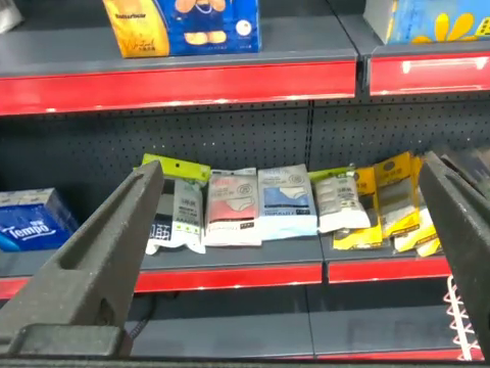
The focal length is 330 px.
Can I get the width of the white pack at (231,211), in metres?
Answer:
about 0.113 m
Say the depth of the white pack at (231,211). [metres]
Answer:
about 0.720 m
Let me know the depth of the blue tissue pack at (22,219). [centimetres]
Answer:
about 62.9 cm
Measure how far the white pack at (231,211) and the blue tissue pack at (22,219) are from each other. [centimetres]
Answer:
about 40.5 cm
